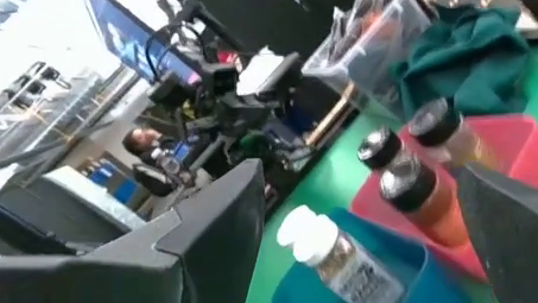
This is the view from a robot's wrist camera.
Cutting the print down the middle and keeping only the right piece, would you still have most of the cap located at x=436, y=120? yes
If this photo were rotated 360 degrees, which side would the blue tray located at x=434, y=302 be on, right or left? right
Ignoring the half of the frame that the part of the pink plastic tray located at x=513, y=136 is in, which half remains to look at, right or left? left
